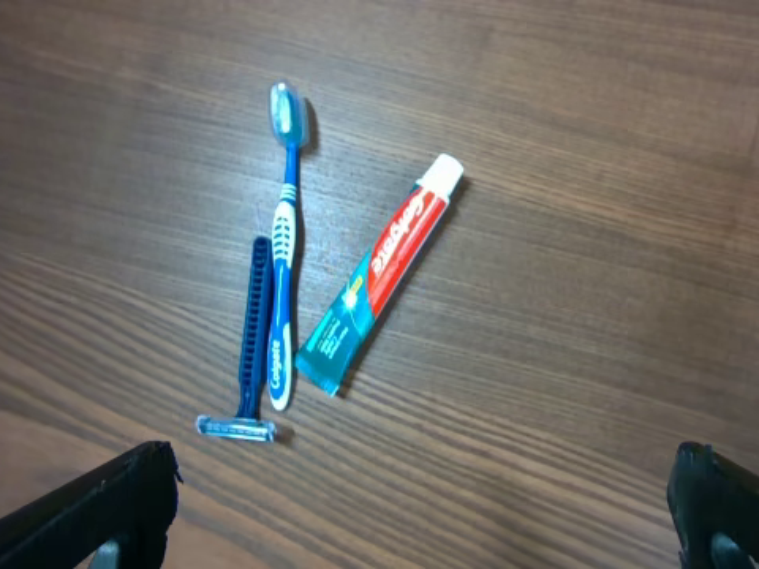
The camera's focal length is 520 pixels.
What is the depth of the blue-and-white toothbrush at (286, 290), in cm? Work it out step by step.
True size: about 18.4 cm
Opposite edges: (286, 405), (288, 84)
Apparent size = sqrt((288 - 286)^2 + (405 - 84)^2) = 321 px
Depth = focal length * true size / apparent size = 520 * 18.4 / 321 = 29.8 cm
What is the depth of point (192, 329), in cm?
30.3
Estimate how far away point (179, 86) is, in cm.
33.1
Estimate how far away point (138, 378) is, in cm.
30.3
